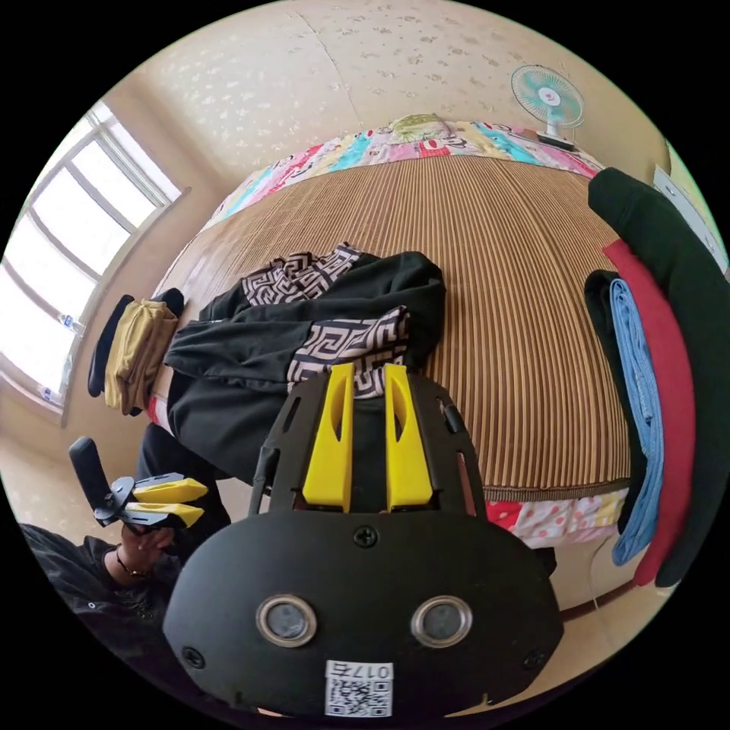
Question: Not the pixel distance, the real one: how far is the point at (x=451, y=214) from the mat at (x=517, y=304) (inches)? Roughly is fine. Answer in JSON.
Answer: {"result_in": 9}

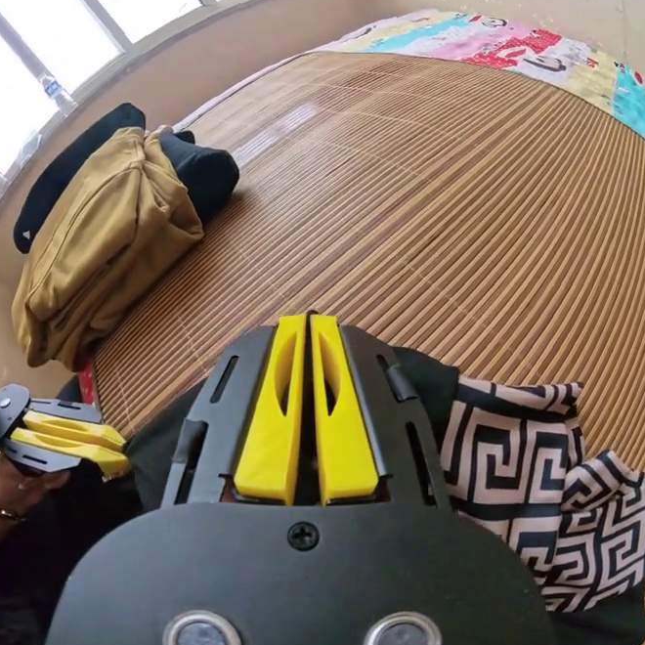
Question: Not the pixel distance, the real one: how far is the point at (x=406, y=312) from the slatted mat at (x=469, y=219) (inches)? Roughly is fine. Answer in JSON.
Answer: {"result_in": 4}

